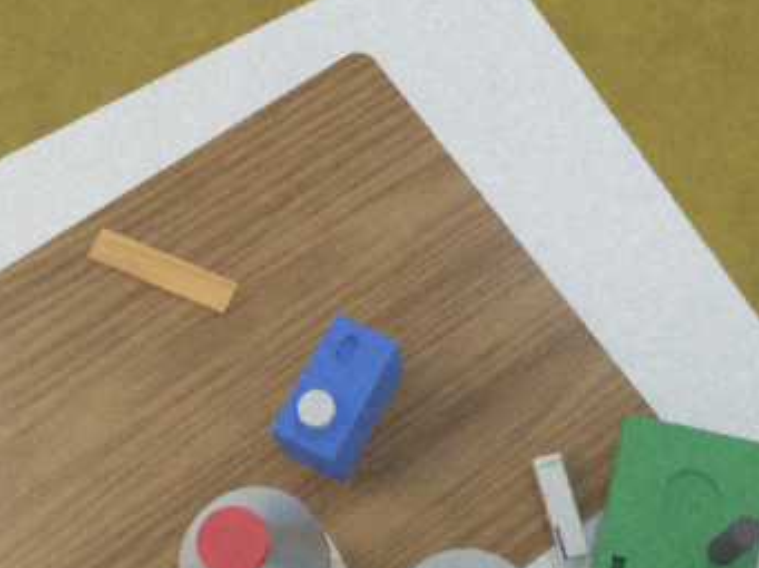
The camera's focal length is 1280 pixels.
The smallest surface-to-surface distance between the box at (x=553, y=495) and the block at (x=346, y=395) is 94 mm.
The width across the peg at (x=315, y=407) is 20 mm.
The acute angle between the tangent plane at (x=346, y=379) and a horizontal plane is 0 deg.
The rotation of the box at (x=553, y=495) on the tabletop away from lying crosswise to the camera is 76 deg.
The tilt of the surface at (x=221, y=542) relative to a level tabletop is 0 deg.
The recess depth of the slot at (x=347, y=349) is 4 mm.
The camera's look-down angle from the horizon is 70 deg.
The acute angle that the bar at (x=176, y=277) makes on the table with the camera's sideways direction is 24 deg.
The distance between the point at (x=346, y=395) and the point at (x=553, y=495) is 135 mm.
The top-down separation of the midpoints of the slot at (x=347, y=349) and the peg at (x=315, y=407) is 39 mm.
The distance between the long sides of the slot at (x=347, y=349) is 9 mm.
